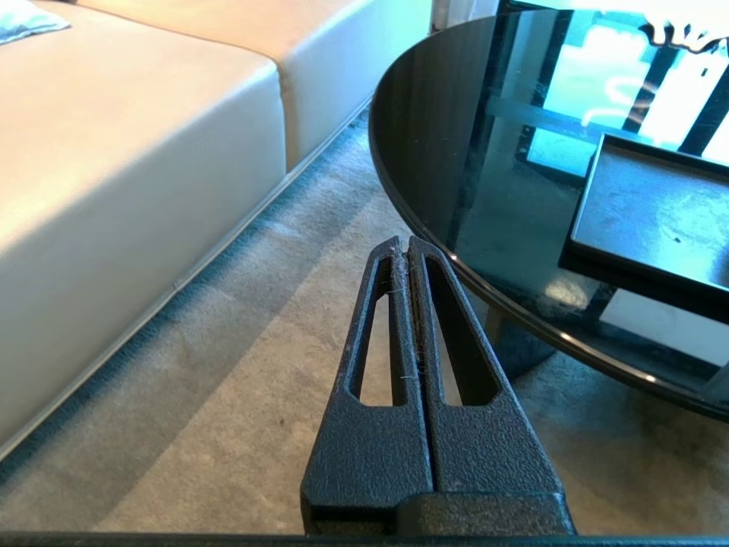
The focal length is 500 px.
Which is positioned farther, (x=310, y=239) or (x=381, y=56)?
(x=381, y=56)

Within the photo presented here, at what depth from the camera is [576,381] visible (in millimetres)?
938

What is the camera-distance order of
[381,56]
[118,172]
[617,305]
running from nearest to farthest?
[617,305] → [118,172] → [381,56]

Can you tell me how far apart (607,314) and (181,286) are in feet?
2.350

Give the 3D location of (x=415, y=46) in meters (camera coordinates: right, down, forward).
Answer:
(0.090, -0.399, 0.881)

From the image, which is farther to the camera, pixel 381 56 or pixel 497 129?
pixel 381 56

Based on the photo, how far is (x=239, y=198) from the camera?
0.991m

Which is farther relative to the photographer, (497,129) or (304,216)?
(304,216)

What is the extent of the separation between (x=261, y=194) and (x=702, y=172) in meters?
0.784

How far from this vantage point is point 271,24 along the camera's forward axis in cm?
103.4

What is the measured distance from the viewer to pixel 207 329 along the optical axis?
1006 millimetres

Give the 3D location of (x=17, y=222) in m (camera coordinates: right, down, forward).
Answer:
(-0.412, -0.061, 0.584)

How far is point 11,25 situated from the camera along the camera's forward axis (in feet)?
2.908

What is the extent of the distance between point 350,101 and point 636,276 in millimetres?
938

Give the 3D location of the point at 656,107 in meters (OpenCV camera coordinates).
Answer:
(0.456, -0.259, 0.777)

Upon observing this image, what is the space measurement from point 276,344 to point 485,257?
1.863 ft

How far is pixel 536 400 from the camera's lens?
908mm

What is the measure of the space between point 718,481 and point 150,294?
0.996 metres

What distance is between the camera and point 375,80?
1.381 m

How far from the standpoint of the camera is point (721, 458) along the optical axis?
0.839 meters

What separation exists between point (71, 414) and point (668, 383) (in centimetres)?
91.2

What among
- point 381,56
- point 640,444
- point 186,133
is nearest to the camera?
point 186,133

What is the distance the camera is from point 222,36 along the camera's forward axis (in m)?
0.996
